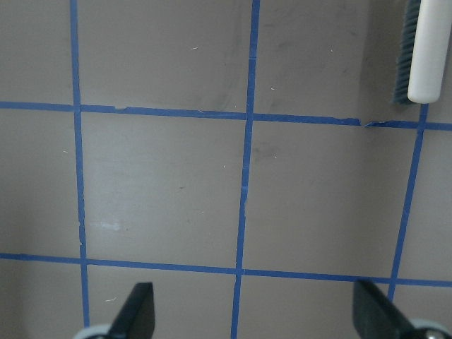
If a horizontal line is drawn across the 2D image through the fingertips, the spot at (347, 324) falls below it.
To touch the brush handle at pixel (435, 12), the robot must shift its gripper 9in to the right, 8in up and 9in forward.
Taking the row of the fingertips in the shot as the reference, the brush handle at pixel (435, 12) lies above it.
